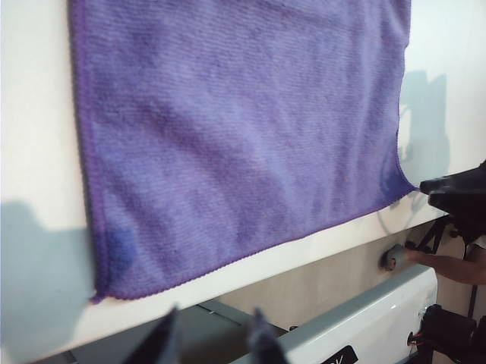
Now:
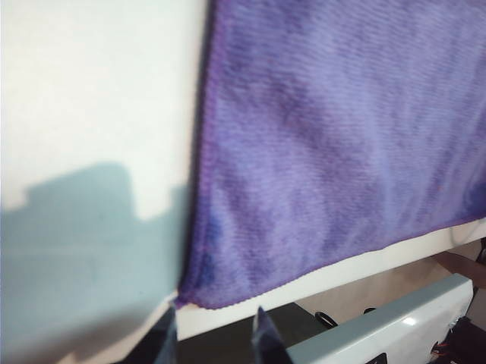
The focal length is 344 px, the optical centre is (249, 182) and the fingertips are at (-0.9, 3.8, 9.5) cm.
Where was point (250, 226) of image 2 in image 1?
[149, 223]
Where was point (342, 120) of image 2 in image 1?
[213, 128]
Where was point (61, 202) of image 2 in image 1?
out of view
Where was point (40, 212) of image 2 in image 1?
out of view
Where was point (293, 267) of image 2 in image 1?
[208, 258]
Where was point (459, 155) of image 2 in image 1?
[356, 148]
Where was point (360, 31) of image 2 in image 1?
[215, 60]
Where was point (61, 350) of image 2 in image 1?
out of view
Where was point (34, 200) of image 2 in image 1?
out of view
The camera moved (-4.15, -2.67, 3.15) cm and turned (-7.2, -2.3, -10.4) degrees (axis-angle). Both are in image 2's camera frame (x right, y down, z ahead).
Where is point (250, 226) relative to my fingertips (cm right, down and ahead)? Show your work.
Same point in image 1: (149, 223)
Lens distortion: small
Without the rotation = (149, 223) rotated by (7.2, 2.3, 10.4) degrees = (162, 162)
Disparity in x = 162 - 250 = -88 px
Pixels from centre = 162 - 249 = -87 px
Depth = (focal length * move right - pixels from centre * move ahead) / disparity = (344 * (-4.15) - (-87) * 3.15) / (-88) = (-1427.6 - (-274.05)) / (-88) = -1153.55 / (-88) = 13.1 cm
Right of the camera = (x - centre x) * depth / focal length = (250 - 249) * 13.1 / 344 = 0.0 cm
Down from the camera = (y - centre y) * depth / focal length = (226 - 182) * 13.1 / 344 = 1.7 cm
From the fingertips = (right, down, depth) - fingertips = (0.0, 1.7, 13.1) - (-0.9, 3.8, 9.5) = (0.9, -2.1, 3.6) cm
If I closed now, would that point be between the fingertips? no
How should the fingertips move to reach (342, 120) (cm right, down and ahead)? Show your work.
Same point in image 1: (213, 128)
Lens distortion: small
Without the rotation = (213, 128) rotated by (7.2, 2.3, 10.4) degrees = (241, 78)
Disparity in x = 241 - 342 = -101 px
Pixels from centre = 241 - 249 = -8 px
Depth = (focal length * move right - pixels from centre * move ahead) / disparity = (344 * (-4.15) - (-8) * 3.15) / (-101) = (-1427.6 - (-25.2)) / (-101) = -1402.4 / (-101) = 13.9 cm
Right of the camera = (x - centre x) * depth / focal length = (342 - 249) * 13.9 / 344 = 3.8 cm
Down from the camera = (y - centre y) * depth / focal length = (120 - 182) * 13.9 / 344 = -2.5 cm
From the fingertips = (right, down, depth) - fingertips = (3.8, -2.5, 13.9) - (-0.9, 3.8, 9.5) = (4.7, -6.3, 4.4) cm
If I closed now, would that point be between the fingertips? no
